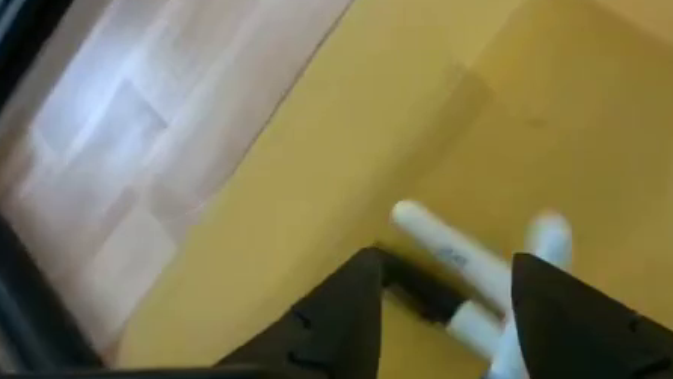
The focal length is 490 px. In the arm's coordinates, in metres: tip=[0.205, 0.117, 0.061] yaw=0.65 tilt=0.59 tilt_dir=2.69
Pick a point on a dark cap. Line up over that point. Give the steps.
Dark cap: at (427, 290)
Going straight down, the gripper lands at: (487, 272)
Offset right in the image ≈ -0.022 m
Offset up in the image ≈ -0.006 m
Image right, in the arm's axes = (cos(yaw), sin(yaw)) = (cos(0.65), sin(0.65)) = (0.796, 0.605)
Image up, in the arm's axes = (-sin(yaw), cos(yaw)) = (-0.605, 0.796)
Move = offset right × image right + offset up × image up = -0.022 × (0.796, 0.605) + (-0.006) × (-0.605, 0.796) = (-0.014, -0.018) m
Target = tip + move = (0.205, 0.117) + (-0.014, -0.018) = (0.191, 0.099) m
Distance to move = √((-0.014)² + (-0.018)²) = 0.023 m
Lined up to begin with (within 0.02 m)? 0.023 ≥ 0.02, so no
